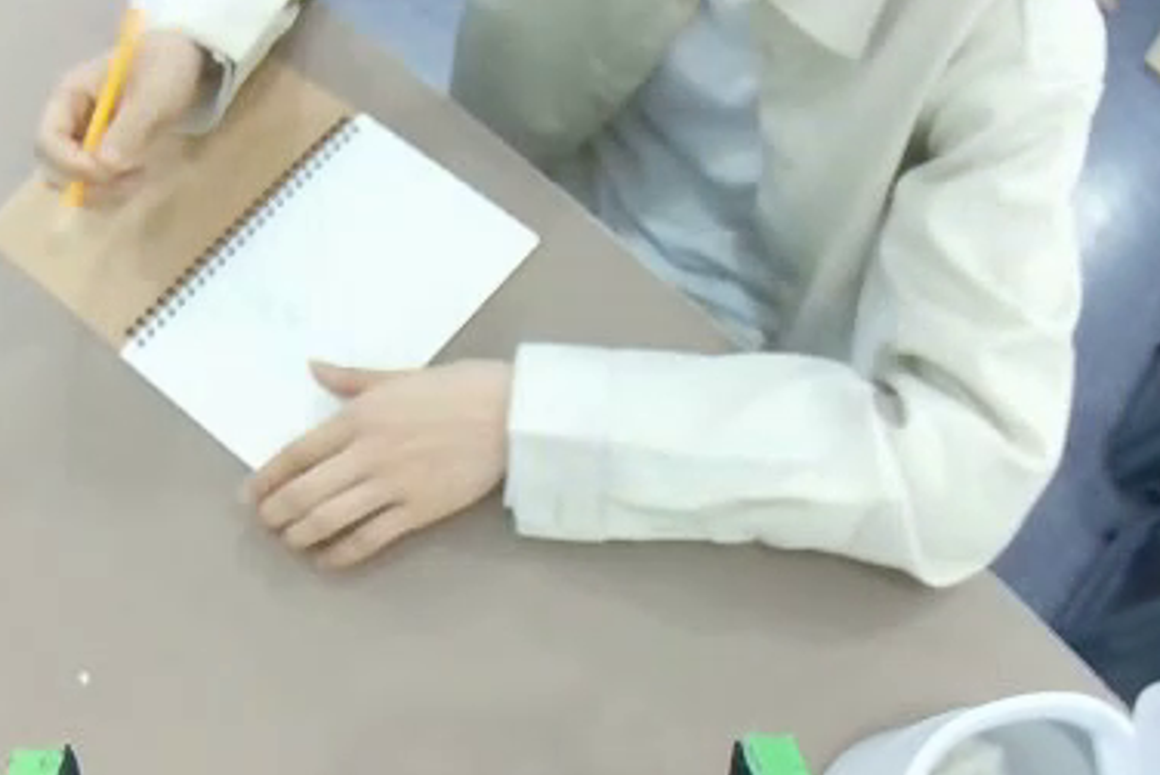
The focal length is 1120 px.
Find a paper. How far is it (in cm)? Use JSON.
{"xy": [374, 254], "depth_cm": 63.5}
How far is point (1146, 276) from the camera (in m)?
1.67
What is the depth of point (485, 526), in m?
0.59
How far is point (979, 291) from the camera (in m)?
0.52
